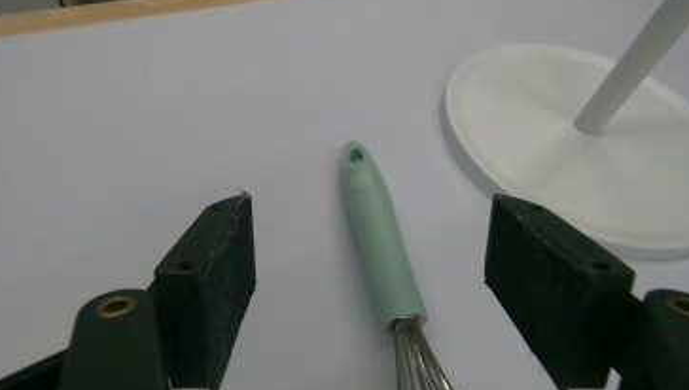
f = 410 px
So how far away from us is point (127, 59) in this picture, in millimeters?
It's 309 mm away.
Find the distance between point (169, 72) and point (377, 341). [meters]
They're about 0.245 m apart.
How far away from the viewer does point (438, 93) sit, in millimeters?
Estimated at 324 mm.
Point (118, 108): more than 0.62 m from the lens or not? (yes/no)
No.
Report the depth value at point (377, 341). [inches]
The depth is 7.8 in.
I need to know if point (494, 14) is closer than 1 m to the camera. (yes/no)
Yes.
